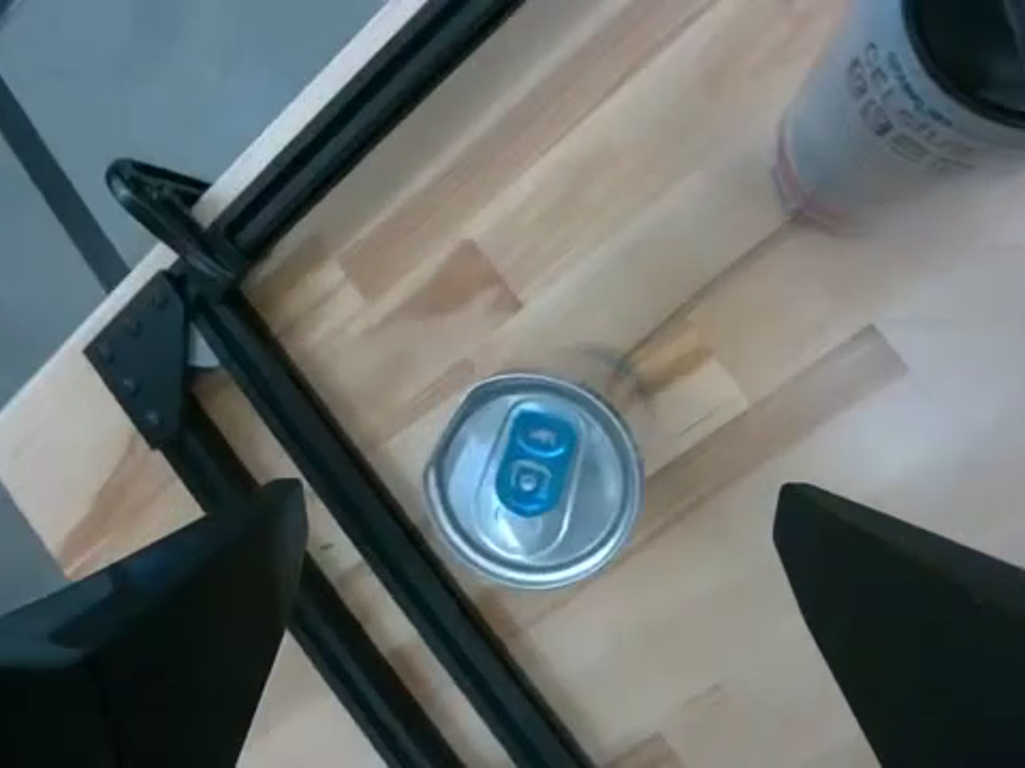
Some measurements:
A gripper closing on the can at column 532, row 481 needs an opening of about 0.052 metres.
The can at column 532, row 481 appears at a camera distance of 0.161 metres.
